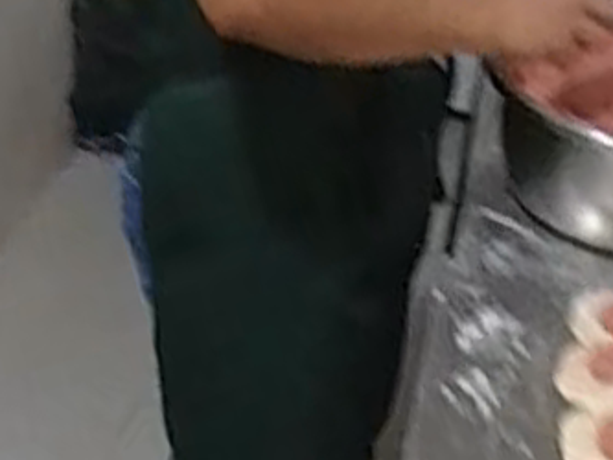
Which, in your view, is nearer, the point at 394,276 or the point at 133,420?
the point at 394,276

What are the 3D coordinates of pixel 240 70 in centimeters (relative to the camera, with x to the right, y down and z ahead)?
(-5.3, -12.7, 99.3)

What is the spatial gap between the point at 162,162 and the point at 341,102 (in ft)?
0.587

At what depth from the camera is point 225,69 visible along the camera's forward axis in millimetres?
994

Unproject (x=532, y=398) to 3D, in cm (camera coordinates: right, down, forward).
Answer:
(15.7, 11.7, 86.6)

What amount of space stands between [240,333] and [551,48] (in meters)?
0.358

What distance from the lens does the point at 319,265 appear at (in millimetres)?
1088

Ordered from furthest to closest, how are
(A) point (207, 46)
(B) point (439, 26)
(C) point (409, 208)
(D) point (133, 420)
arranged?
(D) point (133, 420), (C) point (409, 208), (A) point (207, 46), (B) point (439, 26)

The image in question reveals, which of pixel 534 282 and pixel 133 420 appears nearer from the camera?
pixel 534 282

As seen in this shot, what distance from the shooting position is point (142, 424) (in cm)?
197.9

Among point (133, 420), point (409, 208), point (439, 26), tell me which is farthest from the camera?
point (133, 420)

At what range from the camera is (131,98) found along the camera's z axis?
109.0 cm

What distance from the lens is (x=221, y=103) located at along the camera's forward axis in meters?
1.017

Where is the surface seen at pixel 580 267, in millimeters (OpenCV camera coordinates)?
(227, 32, 1040)

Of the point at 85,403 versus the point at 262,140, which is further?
the point at 85,403

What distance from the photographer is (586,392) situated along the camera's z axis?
87.1 cm

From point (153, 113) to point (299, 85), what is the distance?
147 mm

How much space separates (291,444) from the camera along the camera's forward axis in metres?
1.133

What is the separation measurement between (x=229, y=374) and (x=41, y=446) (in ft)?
3.114

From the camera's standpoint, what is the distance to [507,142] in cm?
107.8

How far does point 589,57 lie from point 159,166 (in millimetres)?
377

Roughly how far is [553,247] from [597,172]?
76mm

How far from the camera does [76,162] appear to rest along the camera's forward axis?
2194 millimetres
